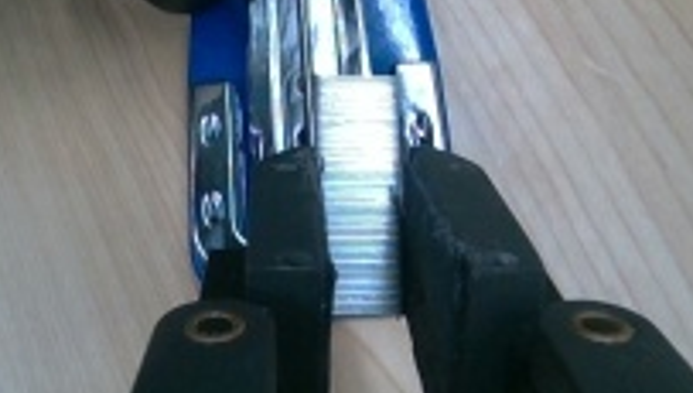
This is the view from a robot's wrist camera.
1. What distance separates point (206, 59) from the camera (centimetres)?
16.7 cm
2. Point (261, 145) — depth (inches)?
5.9 in
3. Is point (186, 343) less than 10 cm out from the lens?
Yep
